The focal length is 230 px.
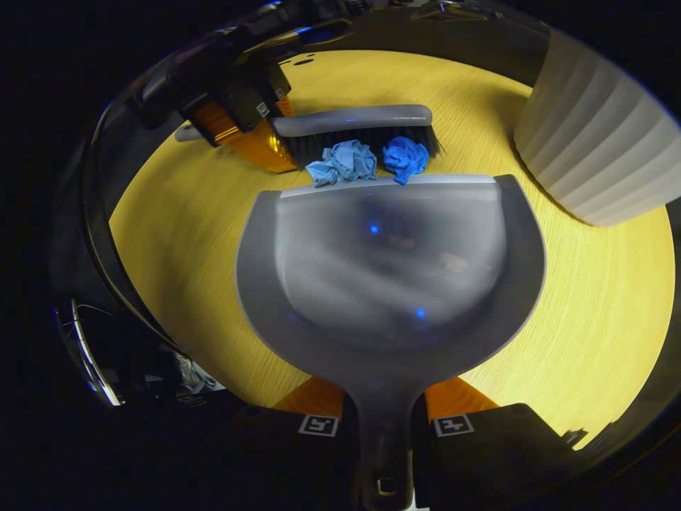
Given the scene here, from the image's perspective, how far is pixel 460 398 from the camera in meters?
0.071

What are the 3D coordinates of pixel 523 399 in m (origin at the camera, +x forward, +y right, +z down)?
(0.113, 0.157, 0.151)

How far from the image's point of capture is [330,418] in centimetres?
6.5

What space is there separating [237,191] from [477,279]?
259mm

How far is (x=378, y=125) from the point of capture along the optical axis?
144 mm

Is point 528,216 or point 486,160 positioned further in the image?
point 486,160

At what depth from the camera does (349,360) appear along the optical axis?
0.121 meters

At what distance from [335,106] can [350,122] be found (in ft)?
0.518

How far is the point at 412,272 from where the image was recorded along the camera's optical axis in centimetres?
15.3

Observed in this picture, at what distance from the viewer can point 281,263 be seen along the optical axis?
17.7cm

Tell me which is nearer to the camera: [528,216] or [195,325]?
[528,216]

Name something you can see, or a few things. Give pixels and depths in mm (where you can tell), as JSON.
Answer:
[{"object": "white ribbed garbage bin", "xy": [607, 149]}, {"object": "grey dustpan", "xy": [388, 269], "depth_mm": 158}, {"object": "broom", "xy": [351, 121], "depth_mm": 143}]

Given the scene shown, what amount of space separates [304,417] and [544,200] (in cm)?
27.5

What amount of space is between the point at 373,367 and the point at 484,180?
0.563 ft

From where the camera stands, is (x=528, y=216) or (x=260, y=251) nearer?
(x=528, y=216)

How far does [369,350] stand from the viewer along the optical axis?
13.5cm

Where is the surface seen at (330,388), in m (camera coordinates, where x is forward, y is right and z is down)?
(0.097, -0.008, 0.075)

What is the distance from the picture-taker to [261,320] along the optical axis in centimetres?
13.4
